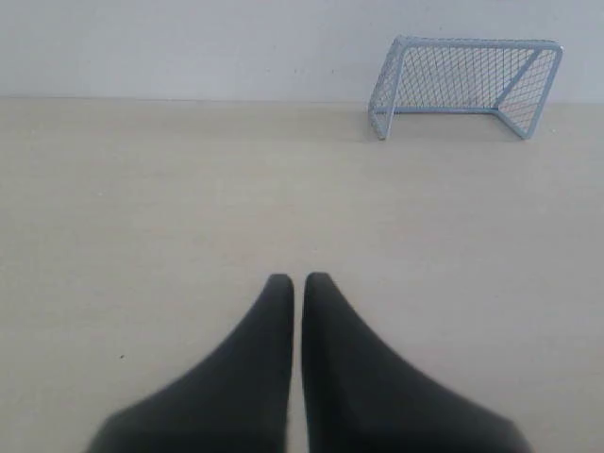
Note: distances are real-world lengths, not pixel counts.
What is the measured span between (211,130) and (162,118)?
80 millimetres

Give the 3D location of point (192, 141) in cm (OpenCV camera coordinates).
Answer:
(-13.5, -8.1, 58.6)

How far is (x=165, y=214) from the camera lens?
45.7cm

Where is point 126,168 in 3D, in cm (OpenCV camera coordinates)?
(-19.5, -4.2, 52.4)

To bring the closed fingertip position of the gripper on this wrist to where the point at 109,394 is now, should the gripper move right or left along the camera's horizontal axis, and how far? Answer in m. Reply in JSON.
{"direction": "left", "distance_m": 0.123}

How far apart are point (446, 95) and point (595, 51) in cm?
23.2

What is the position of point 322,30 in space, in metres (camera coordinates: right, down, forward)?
(0.030, -0.242, 0.646)

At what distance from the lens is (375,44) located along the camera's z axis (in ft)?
2.182

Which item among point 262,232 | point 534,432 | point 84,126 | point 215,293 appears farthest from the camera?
point 84,126

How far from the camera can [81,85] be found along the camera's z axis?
66.6cm

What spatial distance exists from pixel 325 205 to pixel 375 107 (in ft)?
0.772

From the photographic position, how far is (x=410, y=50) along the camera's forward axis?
63.3 centimetres

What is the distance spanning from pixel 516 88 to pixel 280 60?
34.1cm

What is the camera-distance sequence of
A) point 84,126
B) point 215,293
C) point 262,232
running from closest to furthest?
point 215,293 < point 262,232 < point 84,126

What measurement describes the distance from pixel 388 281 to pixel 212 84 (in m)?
0.424

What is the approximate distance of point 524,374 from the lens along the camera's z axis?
31.7 cm

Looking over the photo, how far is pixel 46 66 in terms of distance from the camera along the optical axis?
25.44 inches

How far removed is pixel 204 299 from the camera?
0.368m

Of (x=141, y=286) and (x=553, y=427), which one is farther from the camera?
(x=141, y=286)

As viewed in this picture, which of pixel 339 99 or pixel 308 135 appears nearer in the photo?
pixel 308 135

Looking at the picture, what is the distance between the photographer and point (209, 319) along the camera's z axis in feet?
1.150

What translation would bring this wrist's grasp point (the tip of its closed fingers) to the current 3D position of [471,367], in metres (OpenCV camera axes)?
(0.115, 0.079, 0.201)

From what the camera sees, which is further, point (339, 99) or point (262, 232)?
point (339, 99)

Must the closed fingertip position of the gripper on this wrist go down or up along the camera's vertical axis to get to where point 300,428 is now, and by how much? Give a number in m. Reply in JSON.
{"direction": "down", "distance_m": 0.104}

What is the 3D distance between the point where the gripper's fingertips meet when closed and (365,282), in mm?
276

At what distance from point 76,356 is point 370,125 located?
461 mm

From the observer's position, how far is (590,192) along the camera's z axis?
1.694 ft
